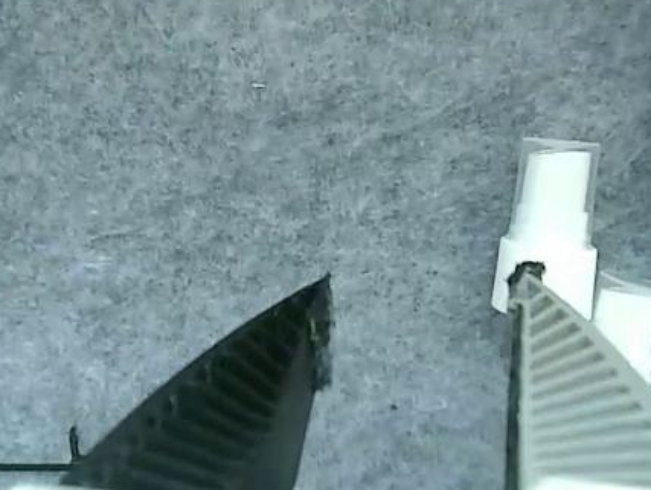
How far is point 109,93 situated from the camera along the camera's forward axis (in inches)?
7.03

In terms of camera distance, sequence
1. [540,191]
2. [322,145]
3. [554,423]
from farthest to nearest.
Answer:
[322,145]
[540,191]
[554,423]

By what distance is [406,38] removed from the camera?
0.165 metres

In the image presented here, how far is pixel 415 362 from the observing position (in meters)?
0.182

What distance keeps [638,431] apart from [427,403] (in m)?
0.097

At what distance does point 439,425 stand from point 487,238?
0.051 meters

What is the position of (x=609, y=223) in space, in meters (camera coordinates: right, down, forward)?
(0.070, -0.005, 0.168)

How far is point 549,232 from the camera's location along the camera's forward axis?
6.00 inches

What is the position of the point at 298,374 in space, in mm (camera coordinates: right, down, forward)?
(-5, 22, 118)

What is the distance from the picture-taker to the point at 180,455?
3.67 inches

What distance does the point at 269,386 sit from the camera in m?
0.110

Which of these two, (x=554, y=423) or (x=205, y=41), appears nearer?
(x=554, y=423)

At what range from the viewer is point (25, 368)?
0.199m

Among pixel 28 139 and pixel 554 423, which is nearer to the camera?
pixel 554 423

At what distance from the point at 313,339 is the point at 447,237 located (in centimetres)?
6.1

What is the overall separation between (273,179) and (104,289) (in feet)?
0.184

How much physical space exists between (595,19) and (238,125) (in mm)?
91

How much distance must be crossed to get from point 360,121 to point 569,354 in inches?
3.36

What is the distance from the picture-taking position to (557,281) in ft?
0.504

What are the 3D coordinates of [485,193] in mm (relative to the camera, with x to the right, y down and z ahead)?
(40, -13, 170)

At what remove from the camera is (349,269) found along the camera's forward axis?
0.179 metres

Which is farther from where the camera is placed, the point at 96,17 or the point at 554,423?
the point at 96,17

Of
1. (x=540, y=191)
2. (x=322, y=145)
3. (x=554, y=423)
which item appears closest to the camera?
(x=554, y=423)
